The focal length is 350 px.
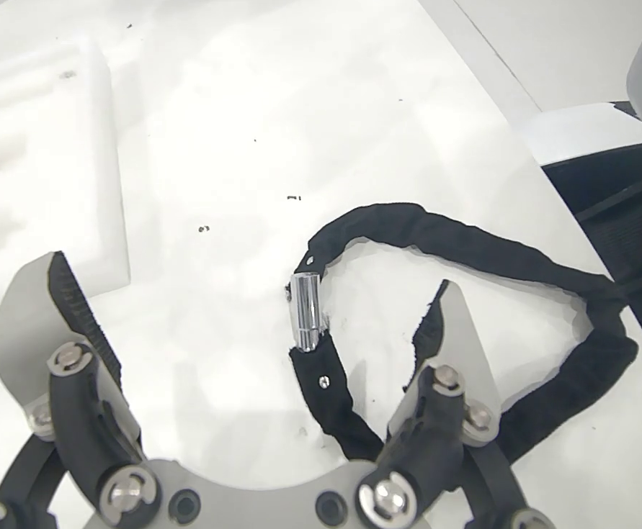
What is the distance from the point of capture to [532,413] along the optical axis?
21.4cm

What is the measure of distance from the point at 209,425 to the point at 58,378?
0.532 ft

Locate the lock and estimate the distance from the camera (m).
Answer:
(467, 242), 0.259 m

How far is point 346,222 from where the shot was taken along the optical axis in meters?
0.262

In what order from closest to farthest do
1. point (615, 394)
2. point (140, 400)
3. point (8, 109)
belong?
point (140, 400), point (615, 394), point (8, 109)

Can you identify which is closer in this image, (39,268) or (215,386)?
(39,268)

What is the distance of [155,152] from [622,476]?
0.423 meters

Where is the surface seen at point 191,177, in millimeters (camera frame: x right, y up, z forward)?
(-118, 80, 302)

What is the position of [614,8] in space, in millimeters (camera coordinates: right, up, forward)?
(1225, 1058, 1500)

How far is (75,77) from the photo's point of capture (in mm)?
318

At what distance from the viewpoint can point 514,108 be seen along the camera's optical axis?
3.993 feet

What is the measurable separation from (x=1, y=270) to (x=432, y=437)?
0.988 ft

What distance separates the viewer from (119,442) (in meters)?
0.067

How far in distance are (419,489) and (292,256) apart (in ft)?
0.698

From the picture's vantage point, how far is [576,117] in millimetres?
721

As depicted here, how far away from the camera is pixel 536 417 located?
0.696 feet

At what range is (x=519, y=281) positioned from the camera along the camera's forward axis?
10.54 inches

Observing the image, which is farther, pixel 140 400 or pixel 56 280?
pixel 140 400
